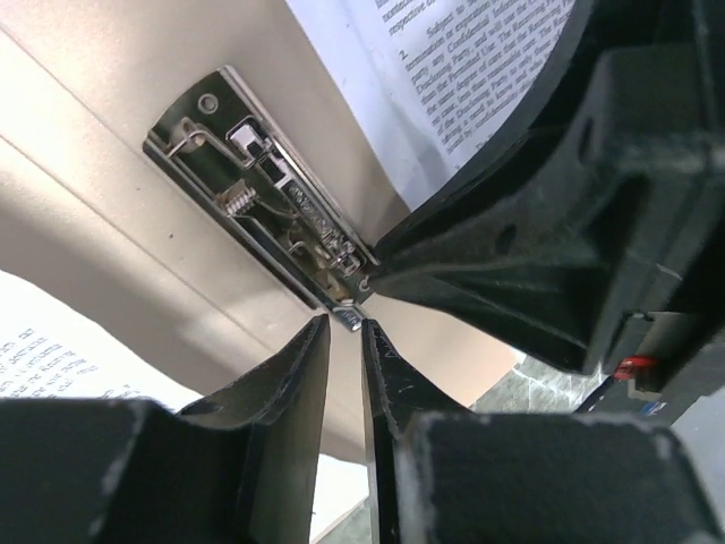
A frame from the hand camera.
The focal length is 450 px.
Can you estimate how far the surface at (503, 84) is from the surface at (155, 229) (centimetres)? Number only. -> 13.5
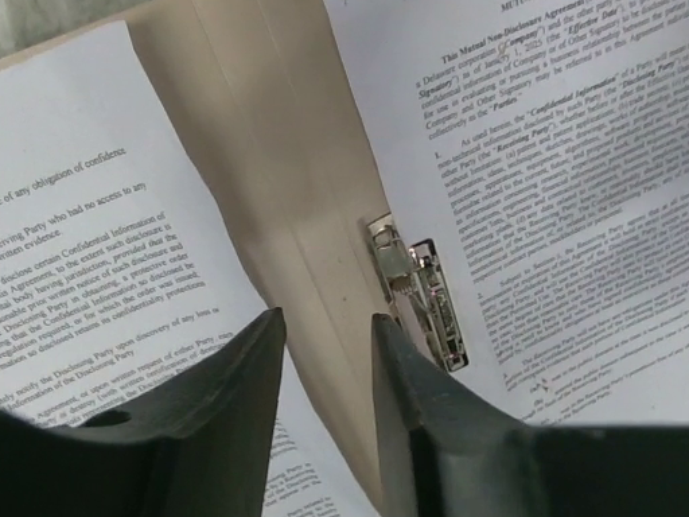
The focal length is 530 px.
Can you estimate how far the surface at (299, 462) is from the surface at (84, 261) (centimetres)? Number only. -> 13.4
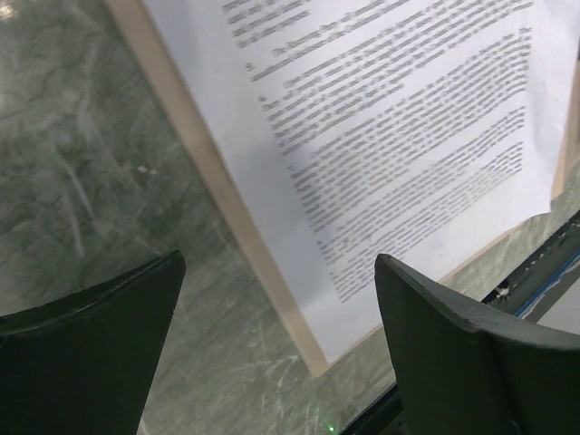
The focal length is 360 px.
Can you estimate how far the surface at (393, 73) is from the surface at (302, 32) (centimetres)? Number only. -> 5.7
